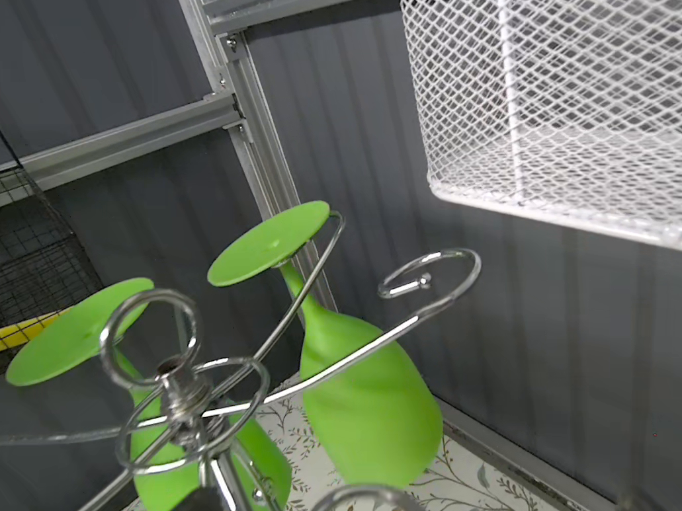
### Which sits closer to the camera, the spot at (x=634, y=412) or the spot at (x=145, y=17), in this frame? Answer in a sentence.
It looks like the spot at (x=634, y=412) is nearer.

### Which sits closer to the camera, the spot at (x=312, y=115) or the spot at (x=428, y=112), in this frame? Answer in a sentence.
It looks like the spot at (x=428, y=112) is nearer.

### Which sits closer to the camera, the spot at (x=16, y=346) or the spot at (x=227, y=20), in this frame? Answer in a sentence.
It looks like the spot at (x=16, y=346) is nearer.

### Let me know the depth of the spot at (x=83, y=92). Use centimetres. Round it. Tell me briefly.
Approximately 53cm.

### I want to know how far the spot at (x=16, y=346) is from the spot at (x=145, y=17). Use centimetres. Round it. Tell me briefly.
Roughly 35cm.

